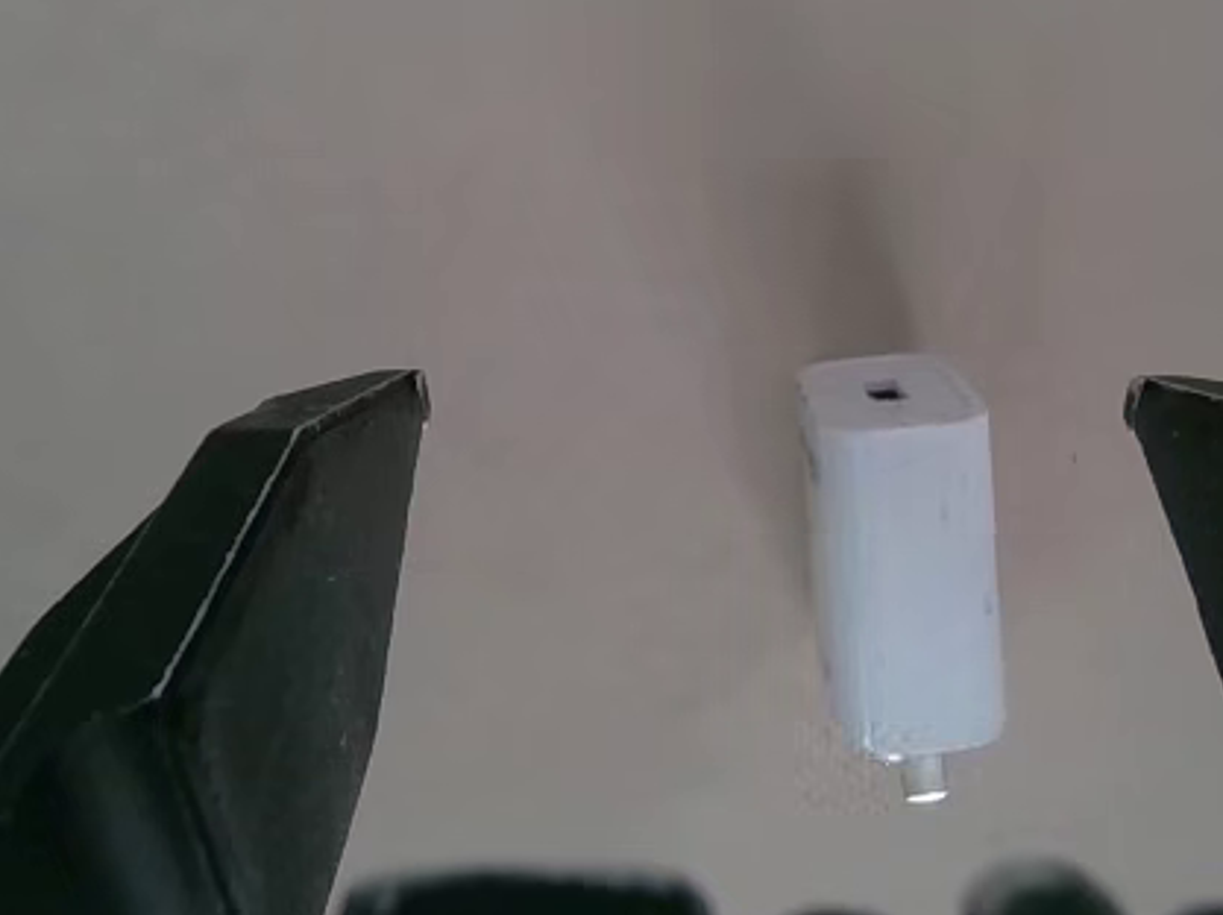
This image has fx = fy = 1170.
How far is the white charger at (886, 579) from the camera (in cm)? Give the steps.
Actual span ≈ 2.3 cm
Opposite edges: (814, 584), (996, 572)
Span in pixels = √((996 − 814)² + (584 − 572)²) = 182 px
Depth = focal length × actual span ÷ span in pixels = 1170 × 2.3 ÷ 182 = 14.8 cm
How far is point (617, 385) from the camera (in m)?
0.176
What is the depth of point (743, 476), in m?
0.178
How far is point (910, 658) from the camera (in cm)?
14.8
